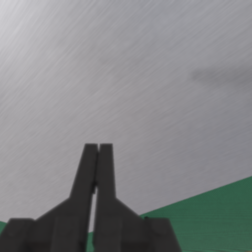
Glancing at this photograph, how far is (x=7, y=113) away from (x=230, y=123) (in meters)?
0.217

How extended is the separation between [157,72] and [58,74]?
7.9 cm

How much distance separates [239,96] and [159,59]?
84 millimetres

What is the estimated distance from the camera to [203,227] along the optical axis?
2428 millimetres

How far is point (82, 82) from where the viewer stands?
6.13 inches

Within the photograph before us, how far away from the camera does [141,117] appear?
0.610 ft

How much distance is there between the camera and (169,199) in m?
0.317

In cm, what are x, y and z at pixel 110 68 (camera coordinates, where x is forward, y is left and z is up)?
(14.8, 1.3, 4.5)

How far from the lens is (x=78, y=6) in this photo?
0.387 feet

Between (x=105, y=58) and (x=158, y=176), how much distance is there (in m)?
0.183

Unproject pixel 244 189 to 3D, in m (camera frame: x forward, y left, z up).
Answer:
(1.736, -1.061, -0.564)

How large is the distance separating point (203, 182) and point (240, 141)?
9.1 centimetres

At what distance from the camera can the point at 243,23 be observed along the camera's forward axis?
0.427 ft

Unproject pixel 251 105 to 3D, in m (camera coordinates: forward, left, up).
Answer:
(0.181, -0.117, 0.019)

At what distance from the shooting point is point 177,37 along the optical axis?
134 mm

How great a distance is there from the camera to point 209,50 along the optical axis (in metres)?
0.142

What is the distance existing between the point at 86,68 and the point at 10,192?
0.243 m

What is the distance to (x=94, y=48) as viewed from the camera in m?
0.137
